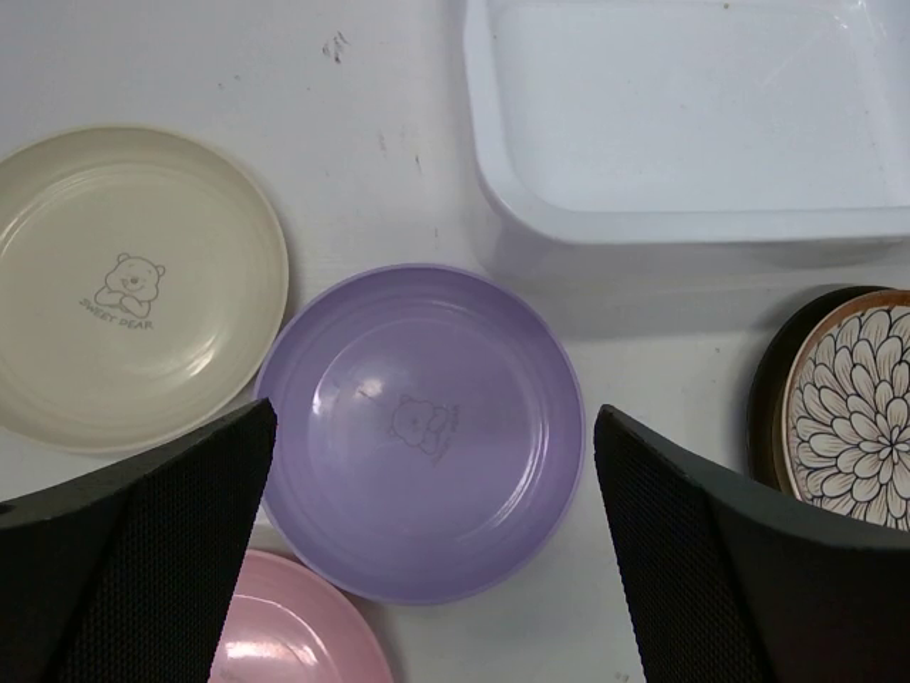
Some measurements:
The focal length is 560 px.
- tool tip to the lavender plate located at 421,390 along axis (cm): 12
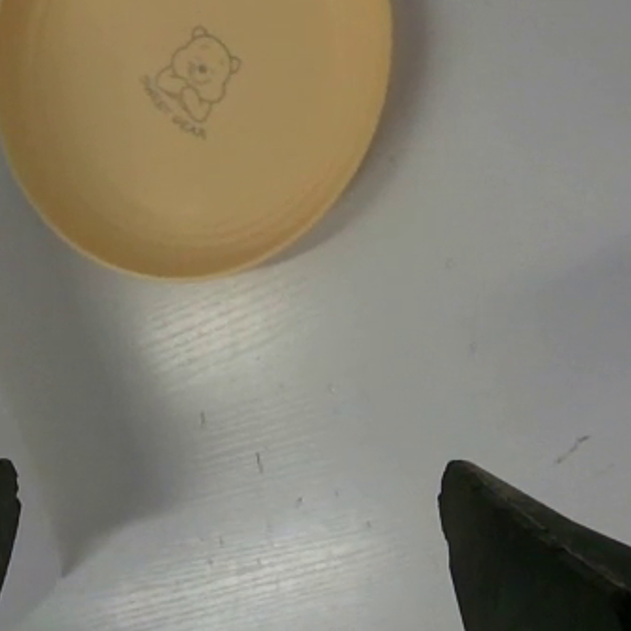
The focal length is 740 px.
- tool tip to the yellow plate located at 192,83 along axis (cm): 26
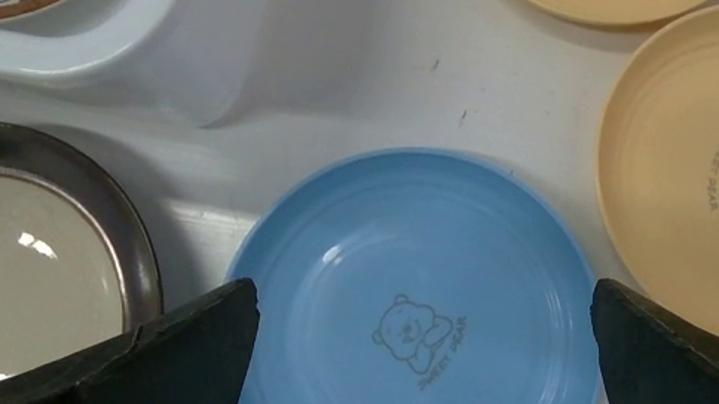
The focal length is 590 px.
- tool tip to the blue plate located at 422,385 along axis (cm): 5
